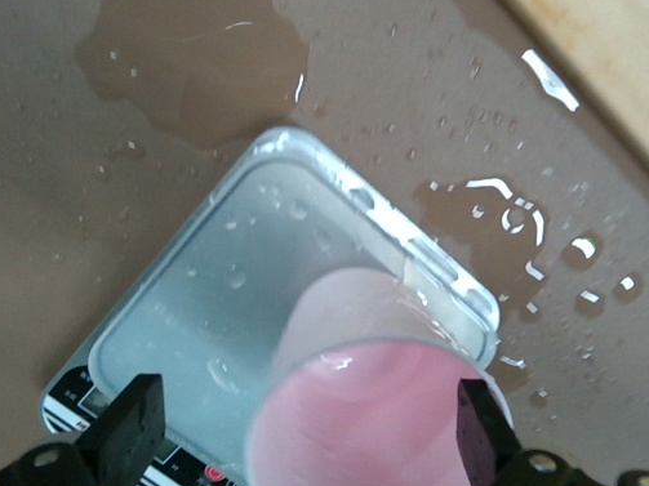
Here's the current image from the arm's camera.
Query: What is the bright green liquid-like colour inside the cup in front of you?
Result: It's pink, not green.
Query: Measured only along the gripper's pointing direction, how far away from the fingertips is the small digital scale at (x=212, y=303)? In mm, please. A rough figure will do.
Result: 55 millimeters.
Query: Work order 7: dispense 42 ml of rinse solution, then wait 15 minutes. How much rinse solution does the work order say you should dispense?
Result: 42 ml
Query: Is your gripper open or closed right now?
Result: Open.
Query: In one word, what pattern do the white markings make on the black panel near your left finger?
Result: Stripes
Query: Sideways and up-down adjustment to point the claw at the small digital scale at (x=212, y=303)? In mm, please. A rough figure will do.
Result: 47 millimeters left / 20 millimeters up.
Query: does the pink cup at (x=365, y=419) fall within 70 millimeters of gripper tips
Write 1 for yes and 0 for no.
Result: 1
